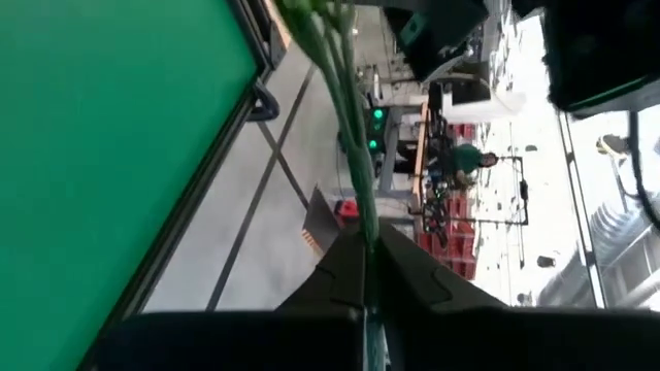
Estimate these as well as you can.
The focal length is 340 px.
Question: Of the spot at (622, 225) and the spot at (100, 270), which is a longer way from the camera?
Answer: the spot at (622, 225)

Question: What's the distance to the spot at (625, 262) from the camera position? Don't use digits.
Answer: three hundred six centimetres

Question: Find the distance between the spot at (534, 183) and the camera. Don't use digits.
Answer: three hundred eighty centimetres

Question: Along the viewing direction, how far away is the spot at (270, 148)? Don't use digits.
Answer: two hundred thirty-one centimetres

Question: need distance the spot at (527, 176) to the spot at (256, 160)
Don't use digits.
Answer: three hundred twenty-six centimetres

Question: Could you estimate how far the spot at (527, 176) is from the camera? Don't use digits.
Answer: three hundred eighty-six centimetres

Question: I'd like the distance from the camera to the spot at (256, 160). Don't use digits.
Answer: two hundred fifteen centimetres

